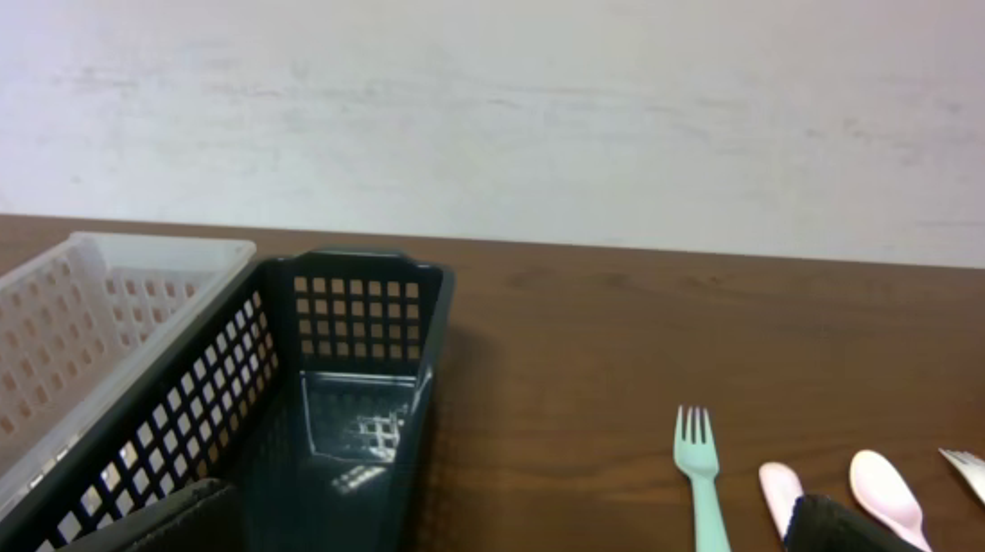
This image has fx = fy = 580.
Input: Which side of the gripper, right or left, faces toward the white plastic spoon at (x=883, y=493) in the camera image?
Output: Right.
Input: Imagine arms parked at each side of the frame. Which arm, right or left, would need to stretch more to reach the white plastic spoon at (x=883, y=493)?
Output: Left.
